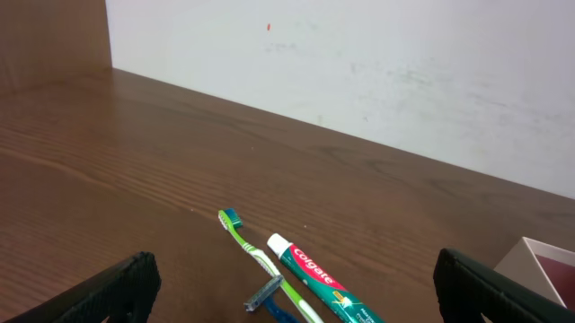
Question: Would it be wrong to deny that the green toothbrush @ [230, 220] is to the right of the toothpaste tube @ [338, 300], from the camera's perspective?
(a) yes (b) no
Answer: b

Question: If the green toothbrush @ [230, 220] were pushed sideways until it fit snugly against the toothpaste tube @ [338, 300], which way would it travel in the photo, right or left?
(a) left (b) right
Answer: b

